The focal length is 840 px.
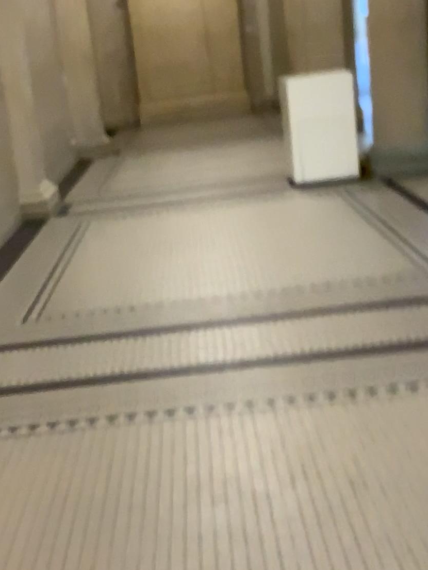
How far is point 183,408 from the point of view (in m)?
3.43

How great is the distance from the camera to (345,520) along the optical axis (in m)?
2.55

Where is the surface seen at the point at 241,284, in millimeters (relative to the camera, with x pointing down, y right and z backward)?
(-2, 161, -4967)

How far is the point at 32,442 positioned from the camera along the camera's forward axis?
3.25 meters

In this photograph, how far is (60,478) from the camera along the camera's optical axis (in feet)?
9.74

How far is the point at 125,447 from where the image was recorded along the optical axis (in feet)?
10.4

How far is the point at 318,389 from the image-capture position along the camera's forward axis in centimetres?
347

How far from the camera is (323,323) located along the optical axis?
167 inches

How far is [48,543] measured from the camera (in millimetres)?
2584

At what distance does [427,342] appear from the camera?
385cm
